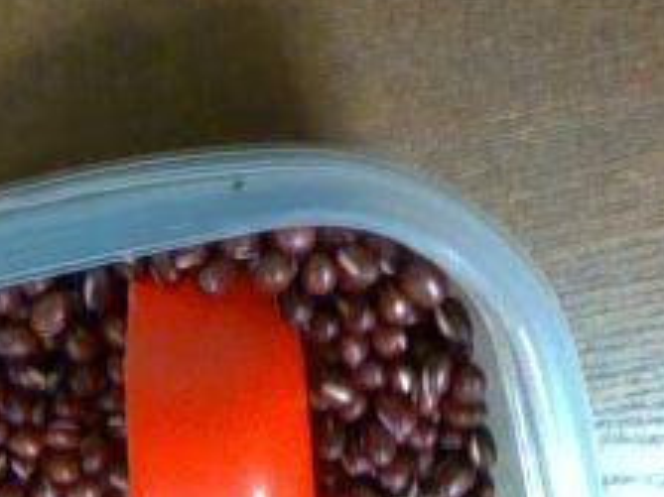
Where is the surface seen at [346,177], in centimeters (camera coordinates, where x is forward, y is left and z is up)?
(13.6, -0.2, 1.0)

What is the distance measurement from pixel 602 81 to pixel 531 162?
0.02m

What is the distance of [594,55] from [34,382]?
0.13 meters

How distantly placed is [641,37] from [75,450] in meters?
0.14

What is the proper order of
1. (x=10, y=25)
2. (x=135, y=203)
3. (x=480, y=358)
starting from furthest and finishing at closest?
1. (x=10, y=25)
2. (x=480, y=358)
3. (x=135, y=203)

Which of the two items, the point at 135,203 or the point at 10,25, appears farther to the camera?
the point at 10,25

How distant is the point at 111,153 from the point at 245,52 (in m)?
0.04

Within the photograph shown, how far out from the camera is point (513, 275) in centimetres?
13.9

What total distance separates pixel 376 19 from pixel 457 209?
78 mm

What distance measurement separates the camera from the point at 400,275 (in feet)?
0.51

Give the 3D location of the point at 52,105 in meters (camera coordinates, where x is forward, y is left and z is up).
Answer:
(0.201, 0.059, 0.030)

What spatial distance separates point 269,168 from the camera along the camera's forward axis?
0.13m

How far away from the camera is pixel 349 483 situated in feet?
0.56

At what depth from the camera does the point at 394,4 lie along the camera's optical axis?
0.20 metres

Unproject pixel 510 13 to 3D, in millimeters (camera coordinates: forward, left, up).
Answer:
(203, -37, 49)

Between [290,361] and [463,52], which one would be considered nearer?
[290,361]

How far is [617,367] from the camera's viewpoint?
0.726 ft

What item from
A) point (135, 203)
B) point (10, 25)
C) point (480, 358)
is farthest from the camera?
point (10, 25)

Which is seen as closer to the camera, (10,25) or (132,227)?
(132,227)

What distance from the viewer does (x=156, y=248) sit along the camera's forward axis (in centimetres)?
13.7

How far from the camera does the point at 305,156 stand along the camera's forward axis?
0.14m

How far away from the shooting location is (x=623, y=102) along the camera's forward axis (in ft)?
0.69

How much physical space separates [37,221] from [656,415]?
6.04 inches
